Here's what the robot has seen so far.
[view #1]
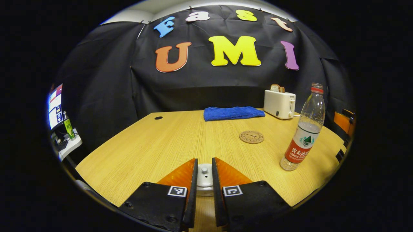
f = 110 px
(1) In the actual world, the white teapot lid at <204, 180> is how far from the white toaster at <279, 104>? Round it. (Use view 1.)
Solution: 52 centimetres.
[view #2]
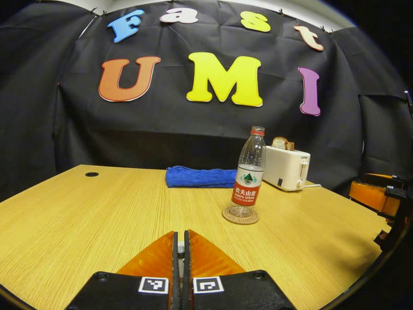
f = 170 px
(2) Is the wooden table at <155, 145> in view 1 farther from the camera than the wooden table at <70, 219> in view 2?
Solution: Yes.
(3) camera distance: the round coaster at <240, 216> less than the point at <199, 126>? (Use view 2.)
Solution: Yes.
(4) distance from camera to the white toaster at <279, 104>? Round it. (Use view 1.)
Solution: 42 centimetres.
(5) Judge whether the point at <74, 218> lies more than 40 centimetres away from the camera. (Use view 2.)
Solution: No.
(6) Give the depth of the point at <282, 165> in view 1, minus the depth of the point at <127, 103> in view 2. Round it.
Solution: -47 centimetres.
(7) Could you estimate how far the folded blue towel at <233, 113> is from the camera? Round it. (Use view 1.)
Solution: 51 centimetres.
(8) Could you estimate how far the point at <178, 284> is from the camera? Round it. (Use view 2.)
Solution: 6 centimetres.
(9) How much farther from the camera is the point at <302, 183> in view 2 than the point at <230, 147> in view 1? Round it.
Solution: 24 centimetres.
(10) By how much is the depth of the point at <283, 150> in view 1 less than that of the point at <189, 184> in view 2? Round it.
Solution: 28 centimetres.
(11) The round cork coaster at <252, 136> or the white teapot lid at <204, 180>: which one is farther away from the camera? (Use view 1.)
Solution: The round cork coaster.
